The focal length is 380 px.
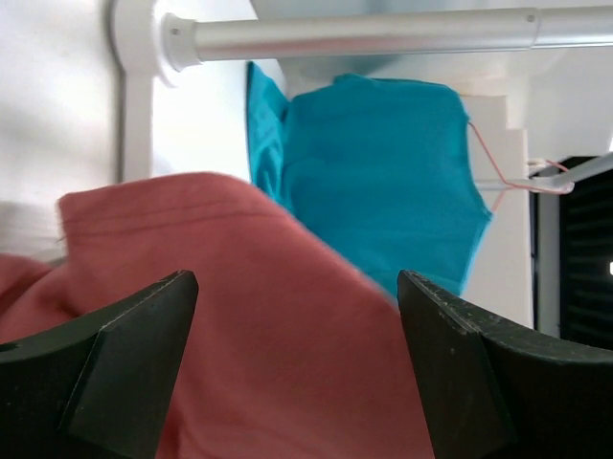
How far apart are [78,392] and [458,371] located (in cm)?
8.3

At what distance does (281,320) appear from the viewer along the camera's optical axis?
0.507ft

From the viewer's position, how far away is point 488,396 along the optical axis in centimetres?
7.4

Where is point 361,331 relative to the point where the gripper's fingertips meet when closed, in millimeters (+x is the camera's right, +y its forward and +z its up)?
(27, 1, -22)

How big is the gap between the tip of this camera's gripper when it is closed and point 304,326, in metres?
0.022

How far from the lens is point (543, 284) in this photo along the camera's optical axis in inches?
144.36

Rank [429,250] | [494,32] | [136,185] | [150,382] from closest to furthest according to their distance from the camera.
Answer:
[150,382] → [136,185] → [494,32] → [429,250]

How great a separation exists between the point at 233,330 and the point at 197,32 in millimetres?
192

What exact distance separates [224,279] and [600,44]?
0.255 metres

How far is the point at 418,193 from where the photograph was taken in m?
0.658

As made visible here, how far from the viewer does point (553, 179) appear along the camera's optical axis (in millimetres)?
639

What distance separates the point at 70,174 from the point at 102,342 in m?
0.157

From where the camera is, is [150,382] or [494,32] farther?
[494,32]

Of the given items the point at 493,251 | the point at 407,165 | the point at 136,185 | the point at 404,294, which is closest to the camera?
the point at 404,294

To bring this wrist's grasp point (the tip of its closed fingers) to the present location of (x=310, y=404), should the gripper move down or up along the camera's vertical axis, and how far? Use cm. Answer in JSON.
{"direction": "down", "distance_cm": 5.2}

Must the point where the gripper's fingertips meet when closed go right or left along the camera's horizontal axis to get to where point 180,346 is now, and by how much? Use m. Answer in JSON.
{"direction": "left", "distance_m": 0.039}

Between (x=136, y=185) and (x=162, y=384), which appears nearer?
(x=162, y=384)

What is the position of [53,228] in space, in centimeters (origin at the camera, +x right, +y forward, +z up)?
(-13.2, 19.2, 0.4)

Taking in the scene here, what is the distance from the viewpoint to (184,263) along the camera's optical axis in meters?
0.158

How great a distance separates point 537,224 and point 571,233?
0.977 feet

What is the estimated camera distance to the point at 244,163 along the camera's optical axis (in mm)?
497

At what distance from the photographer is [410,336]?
0.130 m

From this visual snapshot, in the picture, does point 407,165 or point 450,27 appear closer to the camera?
point 450,27

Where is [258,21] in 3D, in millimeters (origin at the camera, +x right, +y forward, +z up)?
(-32, 235, 135)

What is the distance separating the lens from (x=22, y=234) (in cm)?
17.4

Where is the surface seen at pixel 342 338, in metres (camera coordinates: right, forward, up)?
(0.013, 0.151, -0.042)

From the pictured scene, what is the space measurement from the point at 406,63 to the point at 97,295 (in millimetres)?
766
